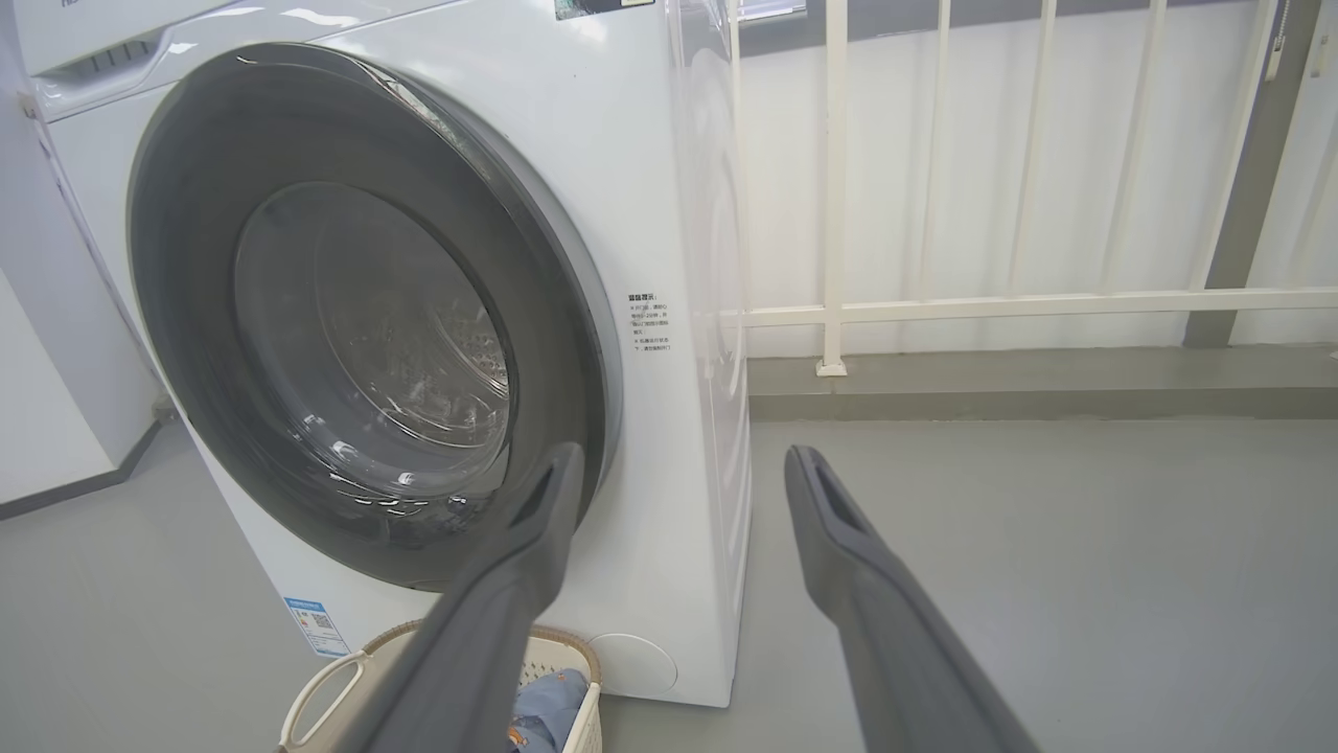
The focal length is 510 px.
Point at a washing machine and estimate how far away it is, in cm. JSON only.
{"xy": [406, 200], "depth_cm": 35.4}
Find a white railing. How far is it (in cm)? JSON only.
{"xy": [1089, 301], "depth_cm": 102.6}
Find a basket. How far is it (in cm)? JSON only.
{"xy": [555, 652], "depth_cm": 52.1}
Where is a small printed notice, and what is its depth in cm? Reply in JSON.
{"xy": [648, 310], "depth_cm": 37.6}
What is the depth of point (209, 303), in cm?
45.3
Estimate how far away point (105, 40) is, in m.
0.39
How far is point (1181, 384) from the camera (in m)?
0.95
